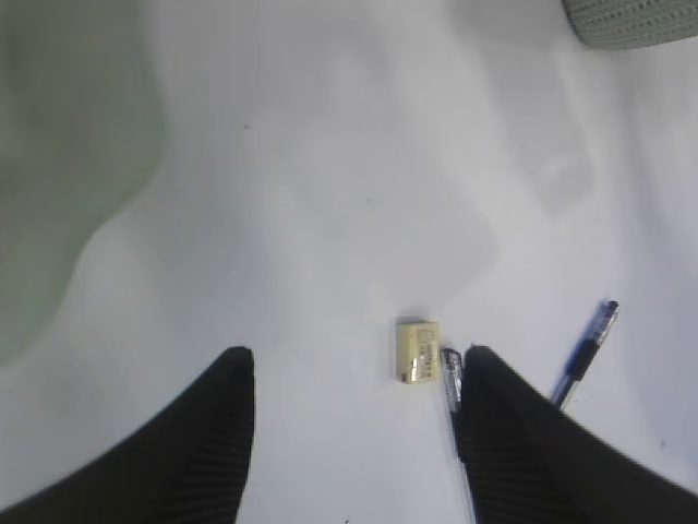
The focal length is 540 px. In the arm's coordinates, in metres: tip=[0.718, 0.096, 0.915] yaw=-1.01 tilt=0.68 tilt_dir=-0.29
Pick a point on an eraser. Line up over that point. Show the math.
Eraser: pixel (417, 348)
Where the gripper would land: (191, 329)
Error right in the picture ~ 0.122 m
Error up in the picture ~ -0.015 m
Picture right, in the arm's axes = (cos(yaw), sin(yaw)) = (cos(-1.01), sin(-1.01)) = (0.532, -0.847)
Picture up, in the arm's axes = (-sin(yaw), cos(yaw)) = (0.847, 0.532)
Move = error right * picture right + error up * picture up = 0.122 * (0.532, -0.847) + (-0.015) * (0.847, 0.532) = (0.052, -0.111) m
New position = tip + move = (0.718, 0.096) + (0.052, -0.111) = (0.770, -0.015) m
Length of the move = sqrt(0.052**2 + (-0.111)**2) = 0.123 m
Lined up before the move (within 0.02 m)? 0.123 >= 0.02, so no
